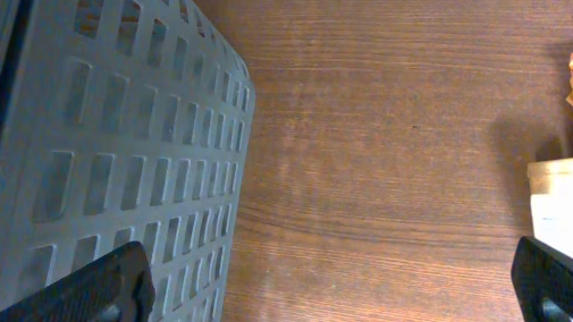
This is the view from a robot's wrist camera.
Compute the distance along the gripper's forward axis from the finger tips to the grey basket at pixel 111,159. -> 7.6 cm
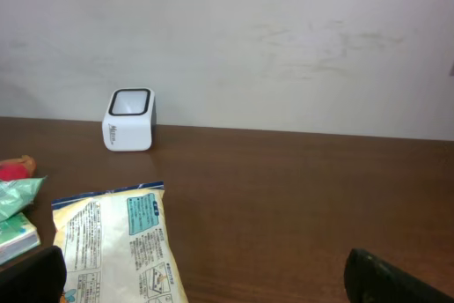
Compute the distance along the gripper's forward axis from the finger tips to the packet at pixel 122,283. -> 11.2 cm
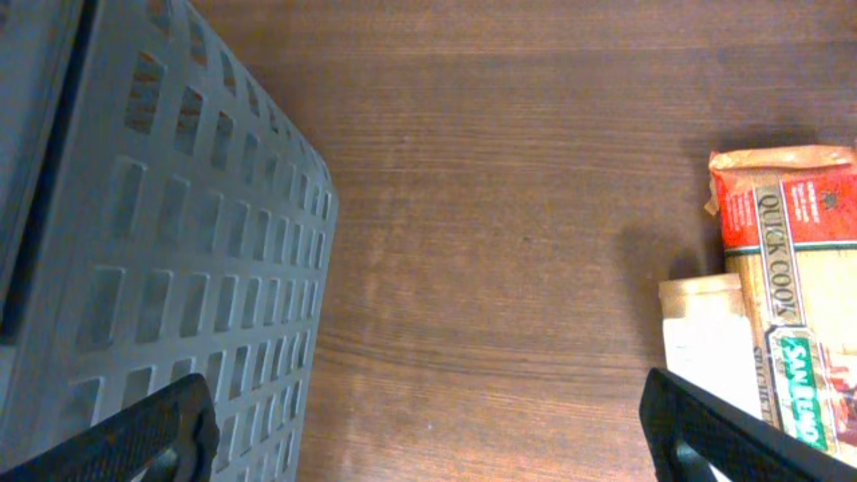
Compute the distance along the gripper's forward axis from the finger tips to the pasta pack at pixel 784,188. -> 20.6 cm
